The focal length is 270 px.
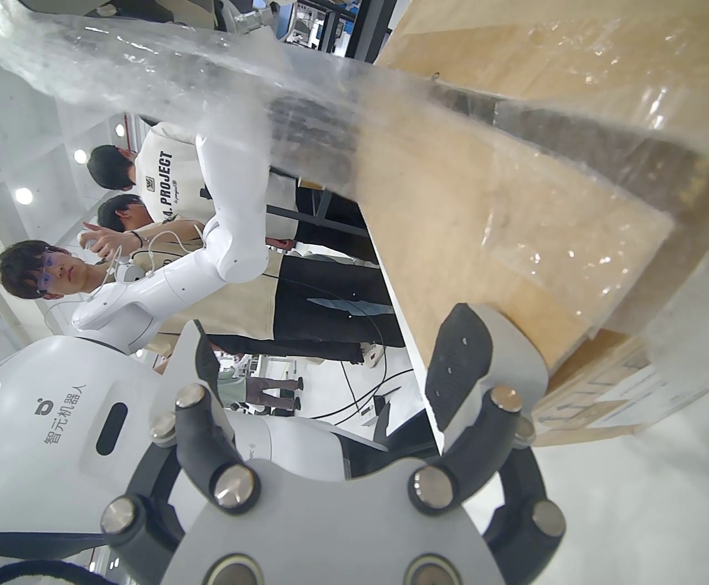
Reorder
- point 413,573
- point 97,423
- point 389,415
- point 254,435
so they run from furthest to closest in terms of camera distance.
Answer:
1. point 389,415
2. point 254,435
3. point 97,423
4. point 413,573

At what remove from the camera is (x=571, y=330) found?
77 millimetres

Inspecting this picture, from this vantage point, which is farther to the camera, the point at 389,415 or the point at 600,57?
the point at 389,415

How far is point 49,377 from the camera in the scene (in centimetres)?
32.3

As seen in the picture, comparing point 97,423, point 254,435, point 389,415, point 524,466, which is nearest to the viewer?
point 524,466

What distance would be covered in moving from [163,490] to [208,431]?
20mm

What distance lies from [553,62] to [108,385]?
20.46 inches

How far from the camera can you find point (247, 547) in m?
0.050

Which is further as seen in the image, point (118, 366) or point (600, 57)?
point (118, 366)

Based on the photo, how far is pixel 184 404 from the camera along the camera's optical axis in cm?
7.5

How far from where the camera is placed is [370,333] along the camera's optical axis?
1079 millimetres

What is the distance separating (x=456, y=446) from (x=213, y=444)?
6.1cm

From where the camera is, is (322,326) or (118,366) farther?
(322,326)

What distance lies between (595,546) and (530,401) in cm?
23.6

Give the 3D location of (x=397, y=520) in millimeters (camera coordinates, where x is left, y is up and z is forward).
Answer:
(-11, -46, 54)

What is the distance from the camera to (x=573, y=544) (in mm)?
196

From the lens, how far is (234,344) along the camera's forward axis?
1.087m

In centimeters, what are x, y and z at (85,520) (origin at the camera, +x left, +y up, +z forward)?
(30.2, -25.9, 28.3)

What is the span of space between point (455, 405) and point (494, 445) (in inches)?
0.70

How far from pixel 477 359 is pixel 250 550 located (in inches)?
2.90

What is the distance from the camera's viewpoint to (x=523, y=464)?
0.075 m

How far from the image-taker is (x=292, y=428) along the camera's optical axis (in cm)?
51.2

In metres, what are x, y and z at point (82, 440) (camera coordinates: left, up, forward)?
(0.312, -0.170, 0.301)
